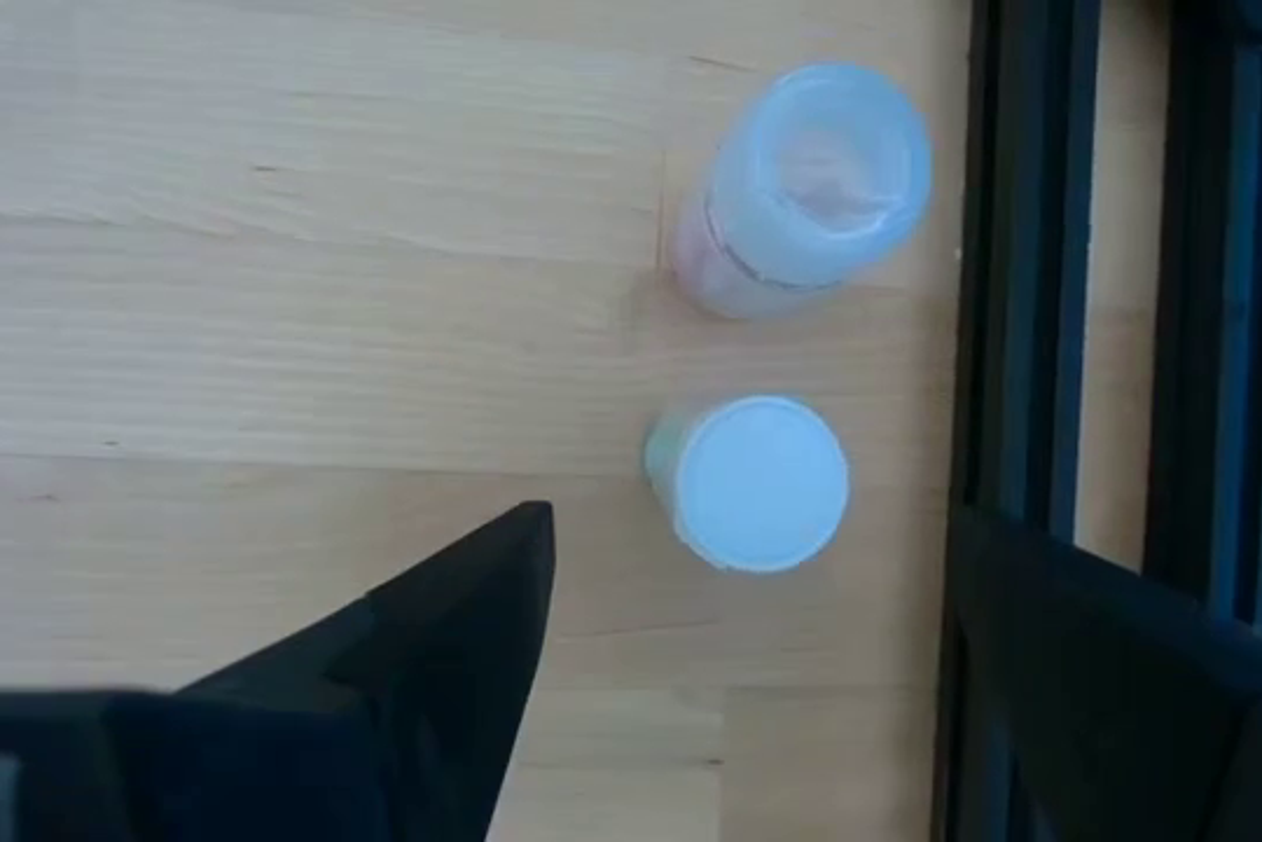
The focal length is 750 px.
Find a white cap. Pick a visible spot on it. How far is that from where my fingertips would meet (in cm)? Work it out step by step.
Where the fingertips would meet: at (760, 545), depth ≈ 10.9 cm
White cap: at (763, 464), depth ≈ 10.8 cm
Forward = object depth − fingertip depth = 10.8 − 10.9 = -0.1 cm
Right of the fingertips ≈ 0.0 cm
Down from the fingertips ≈ -1.2 cm
Total distance = √(forward² + right² + down²) = √((-0.1)² + 0.0² + (-1.2)²) = 1.2 cm
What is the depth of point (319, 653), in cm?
6.4
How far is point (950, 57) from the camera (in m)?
0.180
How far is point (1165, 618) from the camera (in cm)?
7.1
